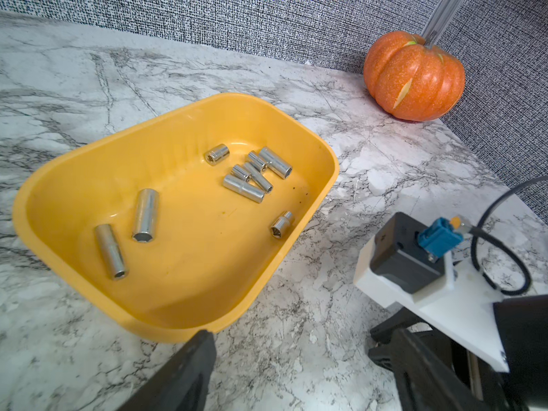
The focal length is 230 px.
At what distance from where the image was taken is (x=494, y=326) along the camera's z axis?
0.395ft

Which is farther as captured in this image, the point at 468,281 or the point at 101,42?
the point at 101,42

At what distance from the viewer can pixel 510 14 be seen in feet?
1.52

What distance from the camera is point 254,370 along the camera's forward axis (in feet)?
0.58

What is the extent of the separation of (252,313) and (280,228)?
0.260 feet

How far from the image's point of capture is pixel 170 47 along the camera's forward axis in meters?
0.41

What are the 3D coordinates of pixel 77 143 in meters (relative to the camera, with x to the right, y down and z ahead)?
(-0.196, -0.058, 0.257)

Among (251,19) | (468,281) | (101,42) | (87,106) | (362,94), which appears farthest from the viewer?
(362,94)

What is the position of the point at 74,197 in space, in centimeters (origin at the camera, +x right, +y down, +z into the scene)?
(-14.3, -0.5, 18.4)

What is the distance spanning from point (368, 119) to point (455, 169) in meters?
0.20

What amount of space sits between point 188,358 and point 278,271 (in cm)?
14.7

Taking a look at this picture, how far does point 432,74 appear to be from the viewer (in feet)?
1.33

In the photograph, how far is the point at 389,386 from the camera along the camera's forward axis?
0.616 feet

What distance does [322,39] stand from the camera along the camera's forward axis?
53.2 centimetres

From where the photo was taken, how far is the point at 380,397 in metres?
0.18

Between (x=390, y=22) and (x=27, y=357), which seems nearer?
(x=27, y=357)

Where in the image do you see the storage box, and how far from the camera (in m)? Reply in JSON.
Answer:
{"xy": [105, 167], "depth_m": 0.195}

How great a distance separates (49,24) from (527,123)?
87.9 centimetres
